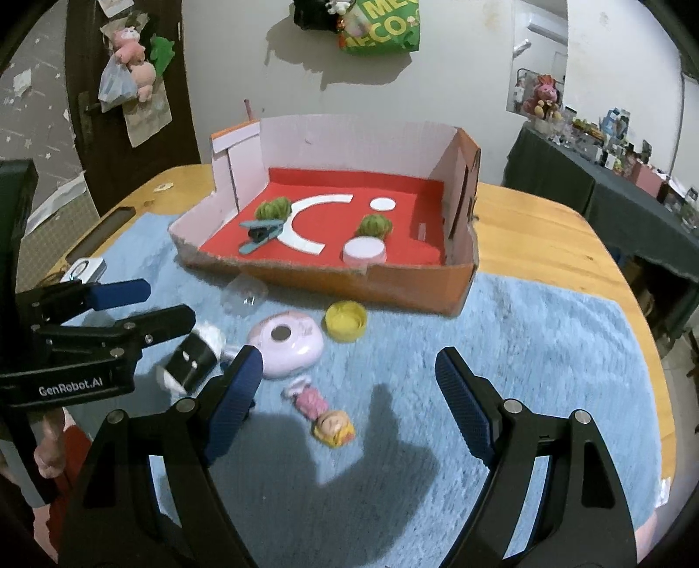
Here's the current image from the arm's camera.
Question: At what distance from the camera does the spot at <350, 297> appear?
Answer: roughly 0.216 metres

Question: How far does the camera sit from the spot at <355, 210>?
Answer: roughly 0.329 metres

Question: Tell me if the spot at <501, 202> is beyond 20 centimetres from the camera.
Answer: yep

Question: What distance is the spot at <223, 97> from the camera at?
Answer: roughly 1.166 metres

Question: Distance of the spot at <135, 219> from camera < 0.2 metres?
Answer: nope

